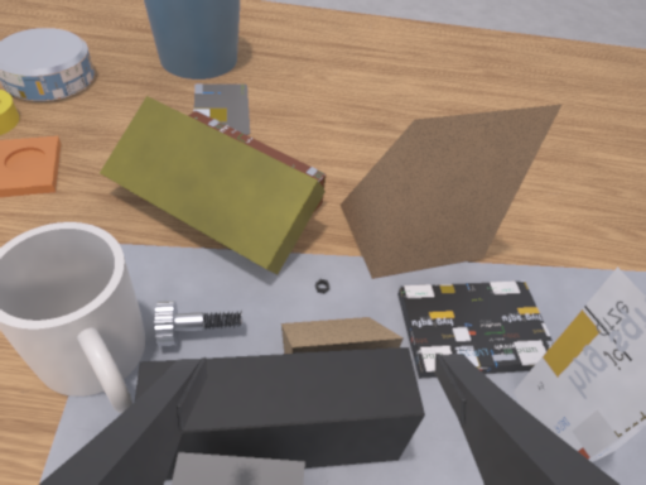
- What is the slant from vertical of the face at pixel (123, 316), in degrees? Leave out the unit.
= 1
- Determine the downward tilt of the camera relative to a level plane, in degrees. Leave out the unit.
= 49
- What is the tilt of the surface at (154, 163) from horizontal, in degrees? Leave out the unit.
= 33
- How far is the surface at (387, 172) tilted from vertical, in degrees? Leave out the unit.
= 0
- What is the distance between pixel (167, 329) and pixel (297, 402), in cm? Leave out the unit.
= 11
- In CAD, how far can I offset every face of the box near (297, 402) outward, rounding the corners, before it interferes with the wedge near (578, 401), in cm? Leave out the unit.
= 8
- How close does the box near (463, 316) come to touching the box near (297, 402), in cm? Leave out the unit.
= 3
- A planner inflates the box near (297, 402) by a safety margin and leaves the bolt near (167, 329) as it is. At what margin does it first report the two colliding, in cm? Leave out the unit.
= 4
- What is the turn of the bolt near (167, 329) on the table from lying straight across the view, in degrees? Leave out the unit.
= 7
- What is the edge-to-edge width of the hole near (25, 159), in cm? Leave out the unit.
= 3
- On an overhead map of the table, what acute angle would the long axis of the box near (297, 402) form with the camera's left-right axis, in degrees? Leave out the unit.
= 6
